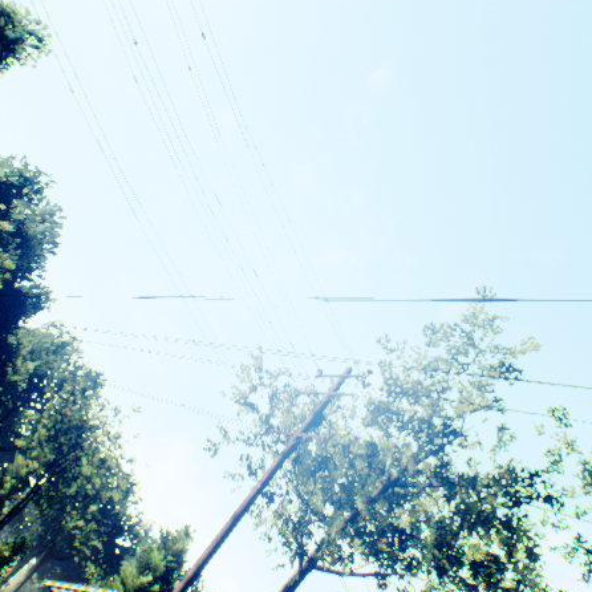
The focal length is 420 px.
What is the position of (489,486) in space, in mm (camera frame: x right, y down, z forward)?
(8283, 8082, 19738)

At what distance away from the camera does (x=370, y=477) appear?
1671 cm

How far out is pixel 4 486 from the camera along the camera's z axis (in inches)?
2840

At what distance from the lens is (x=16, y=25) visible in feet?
155

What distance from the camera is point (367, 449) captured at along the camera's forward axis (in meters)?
16.6

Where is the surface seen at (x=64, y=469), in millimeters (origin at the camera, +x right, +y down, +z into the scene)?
(-30869, 22578, 57175)

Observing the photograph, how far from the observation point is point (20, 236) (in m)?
66.9

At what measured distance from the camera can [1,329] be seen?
6024cm

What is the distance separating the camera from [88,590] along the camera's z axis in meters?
29.9

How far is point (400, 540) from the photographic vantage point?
76.8 ft

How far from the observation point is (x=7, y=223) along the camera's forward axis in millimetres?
45485

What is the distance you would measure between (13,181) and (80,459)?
49.6 metres

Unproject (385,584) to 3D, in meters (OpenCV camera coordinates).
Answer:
(2.90, 9.43, 15.22)
